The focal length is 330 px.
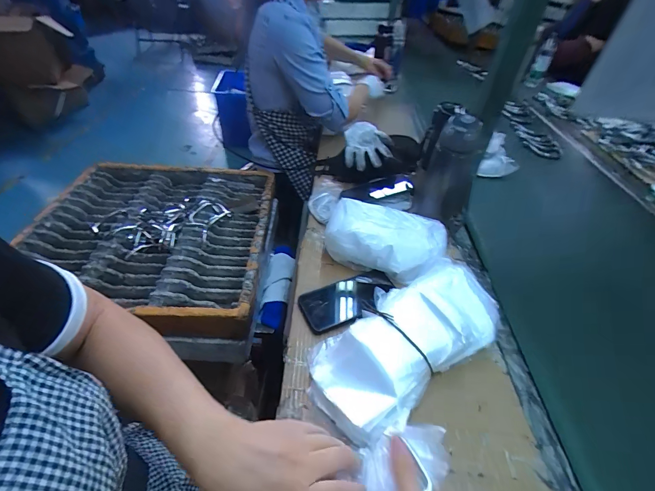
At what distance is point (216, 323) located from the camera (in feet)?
2.427

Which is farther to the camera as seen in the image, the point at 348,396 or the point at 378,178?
the point at 378,178

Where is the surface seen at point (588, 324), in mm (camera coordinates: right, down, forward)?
(1005, 305, 1251)

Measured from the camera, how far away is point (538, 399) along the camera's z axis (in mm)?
451

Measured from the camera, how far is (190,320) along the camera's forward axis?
73.5 cm

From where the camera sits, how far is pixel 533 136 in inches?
43.75

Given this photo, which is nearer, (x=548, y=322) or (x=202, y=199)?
(x=202, y=199)

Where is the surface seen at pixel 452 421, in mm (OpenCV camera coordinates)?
(162, 227, 420)

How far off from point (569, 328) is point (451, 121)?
1198mm

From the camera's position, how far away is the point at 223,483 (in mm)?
273

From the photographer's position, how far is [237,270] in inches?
29.82

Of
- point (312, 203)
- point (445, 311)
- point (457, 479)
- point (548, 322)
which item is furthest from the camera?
point (548, 322)

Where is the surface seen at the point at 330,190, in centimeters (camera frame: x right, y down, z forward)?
(0.6, -13.0, 76.6)

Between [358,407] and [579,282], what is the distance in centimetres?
126.7

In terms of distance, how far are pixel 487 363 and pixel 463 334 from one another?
0.078 m

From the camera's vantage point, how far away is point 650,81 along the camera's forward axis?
2.059 ft

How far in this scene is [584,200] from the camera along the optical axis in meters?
1.032

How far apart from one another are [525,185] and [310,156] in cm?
70.6

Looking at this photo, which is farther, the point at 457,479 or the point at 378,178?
the point at 378,178

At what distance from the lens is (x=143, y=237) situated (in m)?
0.784

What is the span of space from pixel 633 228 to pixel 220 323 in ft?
4.183

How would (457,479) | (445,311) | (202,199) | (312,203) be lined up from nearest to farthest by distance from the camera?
1. (457,479)
2. (445,311)
3. (312,203)
4. (202,199)

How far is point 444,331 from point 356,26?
86.31 inches
